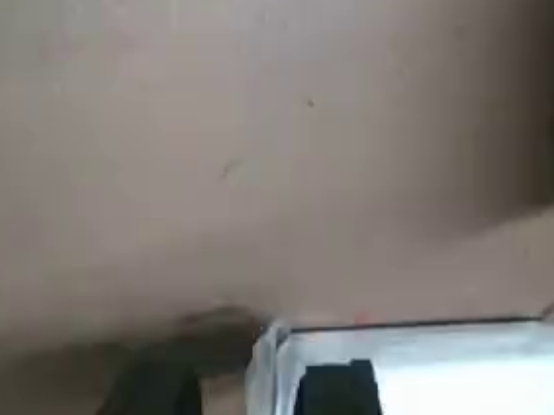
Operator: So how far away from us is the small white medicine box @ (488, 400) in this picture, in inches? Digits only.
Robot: 8.2
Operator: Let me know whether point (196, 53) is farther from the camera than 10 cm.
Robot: Yes.
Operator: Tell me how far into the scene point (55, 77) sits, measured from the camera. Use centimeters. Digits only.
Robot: 15.6
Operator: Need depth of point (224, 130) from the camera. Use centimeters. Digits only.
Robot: 17.5
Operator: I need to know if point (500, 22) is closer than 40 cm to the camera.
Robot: Yes.
